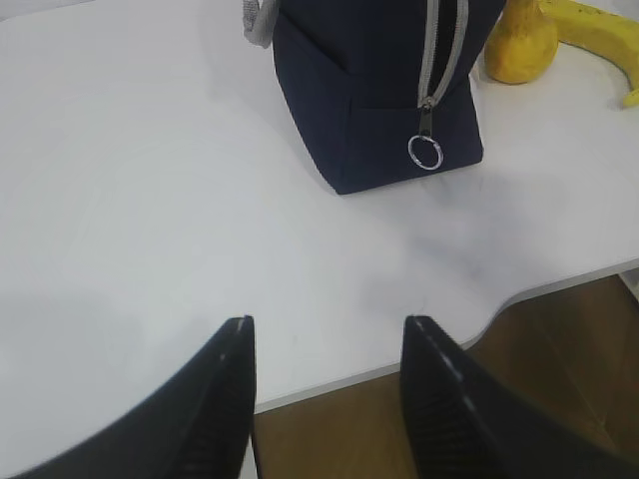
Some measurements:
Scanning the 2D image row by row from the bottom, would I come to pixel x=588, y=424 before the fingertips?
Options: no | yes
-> yes
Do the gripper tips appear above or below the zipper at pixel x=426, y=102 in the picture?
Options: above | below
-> below
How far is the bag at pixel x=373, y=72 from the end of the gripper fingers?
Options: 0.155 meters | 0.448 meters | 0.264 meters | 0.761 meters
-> 0.264 meters
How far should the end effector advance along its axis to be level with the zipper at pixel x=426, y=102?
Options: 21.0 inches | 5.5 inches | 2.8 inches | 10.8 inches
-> 10.8 inches
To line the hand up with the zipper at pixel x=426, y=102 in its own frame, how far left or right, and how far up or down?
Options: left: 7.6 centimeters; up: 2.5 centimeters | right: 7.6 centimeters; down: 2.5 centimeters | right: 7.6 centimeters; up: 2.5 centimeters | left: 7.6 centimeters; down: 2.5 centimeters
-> right: 7.6 centimeters; up: 2.5 centimeters
